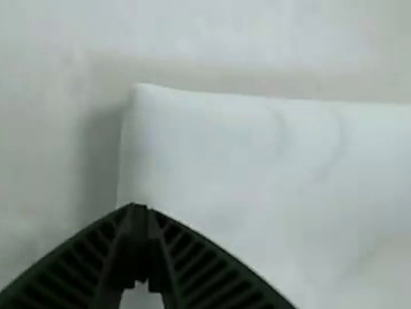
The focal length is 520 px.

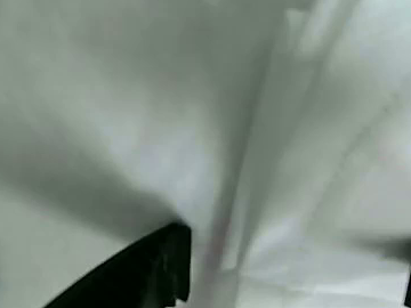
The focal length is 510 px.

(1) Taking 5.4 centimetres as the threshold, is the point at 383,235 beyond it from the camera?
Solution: yes
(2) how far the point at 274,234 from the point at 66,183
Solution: 4.8 centimetres
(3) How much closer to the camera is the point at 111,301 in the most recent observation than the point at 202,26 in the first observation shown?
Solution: 5.0 centimetres
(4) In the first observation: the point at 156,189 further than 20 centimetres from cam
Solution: no
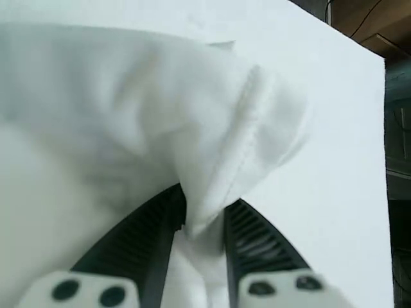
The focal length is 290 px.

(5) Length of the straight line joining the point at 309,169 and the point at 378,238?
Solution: 11.1 centimetres
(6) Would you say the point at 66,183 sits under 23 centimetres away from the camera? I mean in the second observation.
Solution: yes
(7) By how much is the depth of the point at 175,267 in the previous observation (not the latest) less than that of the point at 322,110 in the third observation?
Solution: 17.3 centimetres
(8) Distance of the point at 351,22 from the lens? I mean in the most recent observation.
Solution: 137.6 centimetres
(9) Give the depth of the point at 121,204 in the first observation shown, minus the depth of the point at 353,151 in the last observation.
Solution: -15.9 centimetres
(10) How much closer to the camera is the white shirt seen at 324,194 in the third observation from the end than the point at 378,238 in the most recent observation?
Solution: 14.1 centimetres
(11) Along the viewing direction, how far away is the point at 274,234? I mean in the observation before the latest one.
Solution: 12.0 centimetres
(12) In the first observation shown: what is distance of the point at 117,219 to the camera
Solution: 12.1 centimetres
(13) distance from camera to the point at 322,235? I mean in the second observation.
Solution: 12.1 centimetres
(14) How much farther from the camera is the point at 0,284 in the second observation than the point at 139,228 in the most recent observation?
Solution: 2.1 centimetres
